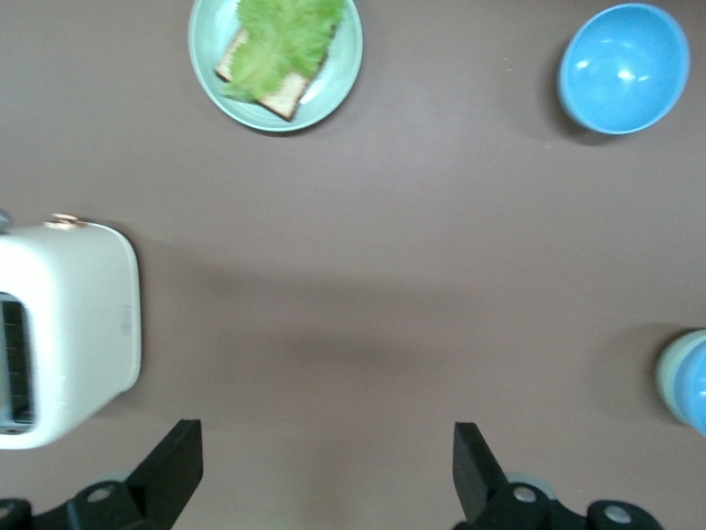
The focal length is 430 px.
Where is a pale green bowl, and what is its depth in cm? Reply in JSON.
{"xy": [665, 381], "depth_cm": 54.3}
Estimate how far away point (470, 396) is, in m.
0.585
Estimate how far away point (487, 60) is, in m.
0.508
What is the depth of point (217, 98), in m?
0.505
